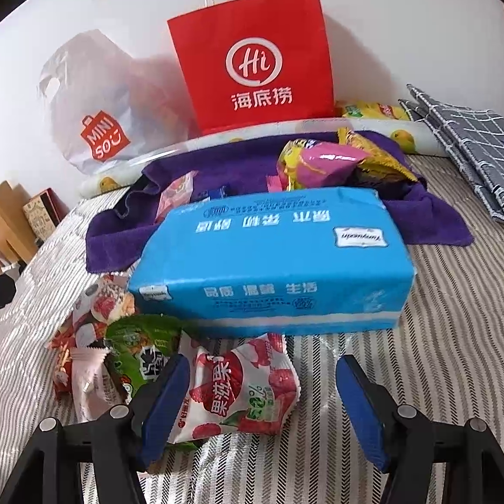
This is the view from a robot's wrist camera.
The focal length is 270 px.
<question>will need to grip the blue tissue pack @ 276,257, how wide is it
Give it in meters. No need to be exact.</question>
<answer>0.09 m</answer>
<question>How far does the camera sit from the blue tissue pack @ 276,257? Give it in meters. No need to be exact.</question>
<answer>0.13 m</answer>
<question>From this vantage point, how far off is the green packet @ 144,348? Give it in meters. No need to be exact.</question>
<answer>0.12 m</answer>
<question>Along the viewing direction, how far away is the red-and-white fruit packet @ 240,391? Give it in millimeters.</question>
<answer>121 mm</answer>
